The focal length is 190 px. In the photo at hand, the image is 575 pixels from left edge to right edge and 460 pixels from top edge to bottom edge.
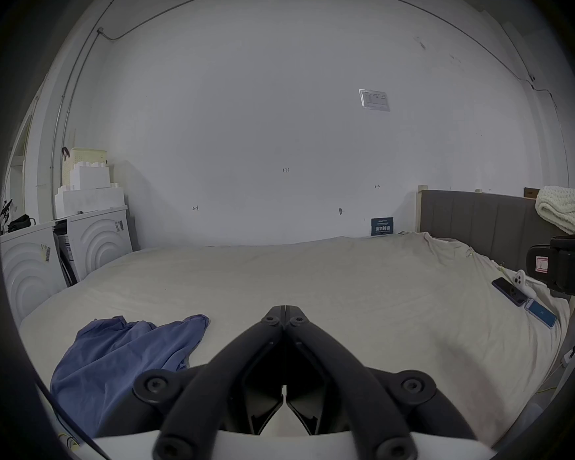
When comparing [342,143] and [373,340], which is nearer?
[373,340]

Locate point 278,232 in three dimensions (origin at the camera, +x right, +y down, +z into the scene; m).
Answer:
(-0.057, 0.018, 1.215)

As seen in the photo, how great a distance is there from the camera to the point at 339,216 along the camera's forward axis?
1.191 metres

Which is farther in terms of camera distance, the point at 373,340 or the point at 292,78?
the point at 292,78

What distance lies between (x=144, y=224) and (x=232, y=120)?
1063 mm

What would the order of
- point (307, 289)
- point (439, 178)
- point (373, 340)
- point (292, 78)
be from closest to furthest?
point (373, 340)
point (307, 289)
point (292, 78)
point (439, 178)

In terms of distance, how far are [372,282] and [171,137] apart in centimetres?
150.9

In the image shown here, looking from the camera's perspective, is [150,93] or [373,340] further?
[150,93]

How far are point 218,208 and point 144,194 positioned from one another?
676 millimetres

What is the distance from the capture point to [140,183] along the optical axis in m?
1.155

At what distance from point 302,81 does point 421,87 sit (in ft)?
3.261

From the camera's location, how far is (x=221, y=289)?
0.595 m

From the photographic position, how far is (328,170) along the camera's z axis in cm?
113.5

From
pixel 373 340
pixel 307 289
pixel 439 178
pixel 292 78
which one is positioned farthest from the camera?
pixel 439 178

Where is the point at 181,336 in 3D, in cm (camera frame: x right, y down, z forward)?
(-23.6, 24.0, 32.9)

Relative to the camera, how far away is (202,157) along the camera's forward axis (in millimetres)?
1121

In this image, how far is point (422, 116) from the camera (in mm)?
1018

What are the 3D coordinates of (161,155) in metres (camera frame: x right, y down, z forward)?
(-0.933, -0.548, 1.115)

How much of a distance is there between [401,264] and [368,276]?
0.184 meters

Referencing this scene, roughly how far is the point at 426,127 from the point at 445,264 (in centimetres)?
111.6

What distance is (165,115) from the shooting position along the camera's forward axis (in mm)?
1048

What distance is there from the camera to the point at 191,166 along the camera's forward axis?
1.133 m

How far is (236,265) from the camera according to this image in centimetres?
81.3
